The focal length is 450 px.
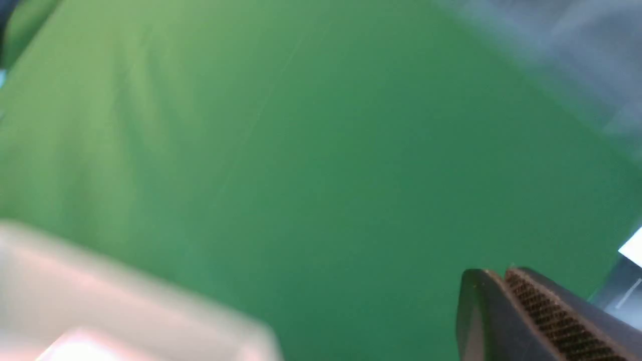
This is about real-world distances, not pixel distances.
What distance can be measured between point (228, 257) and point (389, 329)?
29.1 cm

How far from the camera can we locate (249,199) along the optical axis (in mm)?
651

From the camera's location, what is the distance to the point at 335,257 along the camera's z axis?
698 mm

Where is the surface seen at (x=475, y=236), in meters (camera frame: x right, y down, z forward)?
(0.251, 0.084, 0.746)

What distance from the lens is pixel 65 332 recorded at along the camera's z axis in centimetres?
60.6

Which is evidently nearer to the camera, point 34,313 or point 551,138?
point 34,313

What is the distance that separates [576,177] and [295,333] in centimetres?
53.5

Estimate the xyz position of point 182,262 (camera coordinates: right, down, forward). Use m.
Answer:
(-0.199, 0.109, 0.646)

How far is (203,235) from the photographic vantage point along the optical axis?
645mm

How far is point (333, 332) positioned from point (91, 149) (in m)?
0.444

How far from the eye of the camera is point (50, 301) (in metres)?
0.593

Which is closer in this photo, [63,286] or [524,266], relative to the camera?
[63,286]

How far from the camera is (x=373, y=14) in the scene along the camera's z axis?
652 millimetres

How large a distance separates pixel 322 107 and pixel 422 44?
17.8 centimetres

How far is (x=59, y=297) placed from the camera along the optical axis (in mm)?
595

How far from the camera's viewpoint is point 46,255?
0.580m

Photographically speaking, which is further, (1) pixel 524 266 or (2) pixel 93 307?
(1) pixel 524 266

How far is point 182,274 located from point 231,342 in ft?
0.400

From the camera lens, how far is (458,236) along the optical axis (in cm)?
73.9

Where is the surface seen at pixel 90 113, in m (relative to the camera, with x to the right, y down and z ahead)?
(-0.298, -0.094, 0.585)

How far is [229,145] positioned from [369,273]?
0.961 feet
